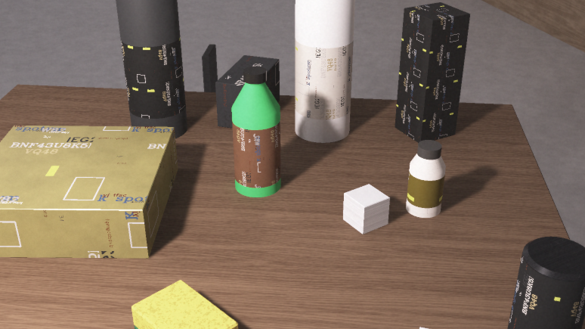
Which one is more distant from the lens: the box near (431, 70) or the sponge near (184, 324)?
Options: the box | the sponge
the box
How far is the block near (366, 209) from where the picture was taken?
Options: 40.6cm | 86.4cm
86.4cm
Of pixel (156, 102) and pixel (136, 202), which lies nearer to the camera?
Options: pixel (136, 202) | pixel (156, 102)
pixel (136, 202)
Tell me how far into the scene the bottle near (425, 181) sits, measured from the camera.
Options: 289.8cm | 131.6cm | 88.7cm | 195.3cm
88.7cm
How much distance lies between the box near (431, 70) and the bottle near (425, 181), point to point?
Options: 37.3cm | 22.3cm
22.3cm
